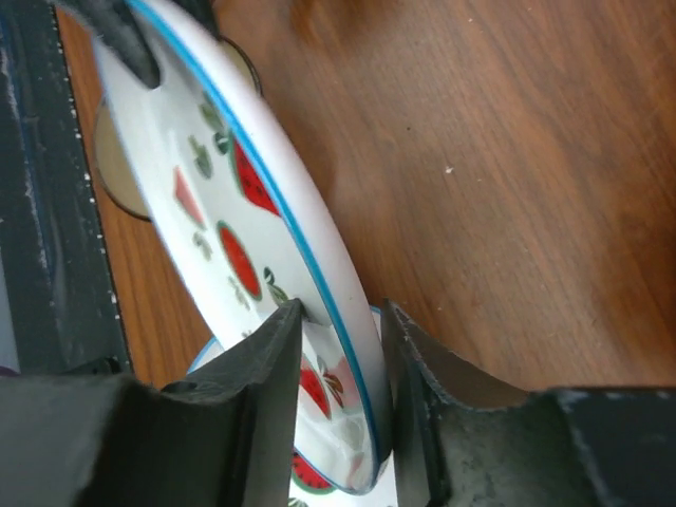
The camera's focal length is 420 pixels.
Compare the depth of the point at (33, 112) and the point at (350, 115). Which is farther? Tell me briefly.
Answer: The point at (33, 112), by depth.
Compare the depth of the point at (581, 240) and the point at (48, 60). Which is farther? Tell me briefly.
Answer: The point at (48, 60), by depth.
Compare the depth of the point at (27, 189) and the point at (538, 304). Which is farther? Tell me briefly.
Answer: The point at (27, 189), by depth.
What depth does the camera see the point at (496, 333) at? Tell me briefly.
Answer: Close to 0.258 m.
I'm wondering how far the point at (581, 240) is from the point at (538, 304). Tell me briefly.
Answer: Just about 0.046 m.
